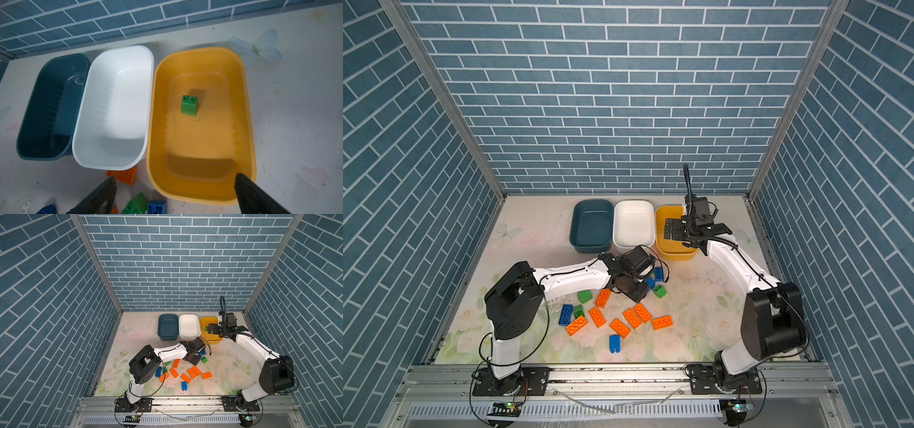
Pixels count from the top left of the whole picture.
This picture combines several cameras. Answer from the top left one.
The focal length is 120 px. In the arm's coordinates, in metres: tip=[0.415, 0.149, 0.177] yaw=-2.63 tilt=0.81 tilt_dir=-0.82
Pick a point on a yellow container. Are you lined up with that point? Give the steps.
Yellow container: at (204, 148)
Where the gripper would land, going straight down: (192, 163)
Error right in the picture: about 0.025 m
Error up in the picture: about 0.027 m
Picture right, in the arm's axes = (cos(yaw), sin(yaw)) = (cos(-2.63), sin(-2.63)) = (-0.872, -0.490)
Picture up, in the arm's axes = (-sin(yaw), cos(yaw)) = (0.490, -0.872)
Move = error right * picture right + error up * picture up = 0.025 * (-0.872, -0.490) + 0.027 * (0.490, -0.872) = (-0.009, -0.036) m
Goal = tip + move = (0.415, 0.149) + (-0.009, -0.036) = (0.406, 0.113) m
Distance to move = sqrt((-0.009)^2 + (-0.036)^2) = 0.037 m
Lined up (within 0.02 m)? 0.037 >= 0.02, so no
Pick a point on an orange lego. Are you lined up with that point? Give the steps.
Orange lego: at (124, 175)
Where the gripper would land, going straight down: (192, 163)
Error right in the picture: about -0.147 m
Error up in the picture: about -0.022 m
Picture right, in the arm's axes = (cos(yaw), sin(yaw)) = (cos(-2.63), sin(-2.63)) = (-0.872, -0.490)
Picture up, in the arm's axes = (-sin(yaw), cos(yaw)) = (0.490, -0.872)
Move = error right * picture right + error up * picture up = -0.147 * (-0.872, -0.490) + (-0.022) * (0.490, -0.872) = (0.117, 0.091) m
Goal = tip + move = (0.415, 0.149) + (0.117, 0.091) = (0.532, 0.240) m
Distance to move = sqrt(0.117^2 + 0.091^2) = 0.148 m
Lined up (within 0.02 m)? 0.148 >= 0.02, so no
